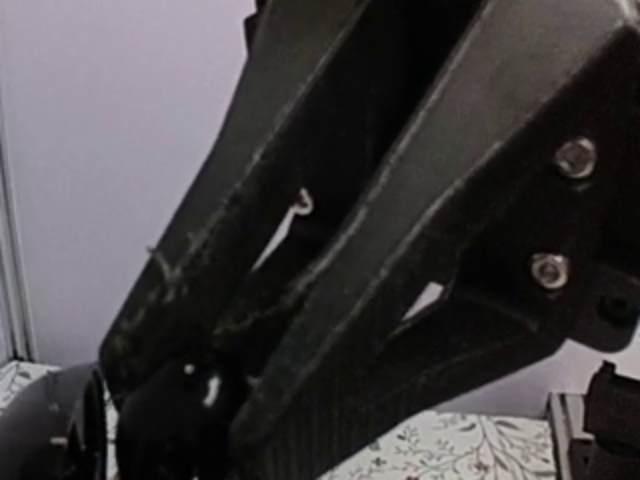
- how about the surface at (383, 395), is it farther than 140 mm from the camera
Yes or no?
- no
- what is the distance from camera to the surface at (585, 309) minus the distance to the surface at (179, 475)
Roughly is fine.
- 50 mm
- i need the depth for the surface at (23, 353)
Roughly is fine.
- 917 mm
- What distance separates the surface at (427, 49) from the camera? Roughly is fine.
- 107 mm
- Calculate the distance from the surface at (383, 395) to the surface at (179, 475). Roughly is fine.
- 32 mm
- Please tell me the depth of the surface at (1, 281) as seen from the camera. Roughly is fine.
- 885 mm
- The surface at (443, 237) — depth? Roughly is fine.
- 79 mm
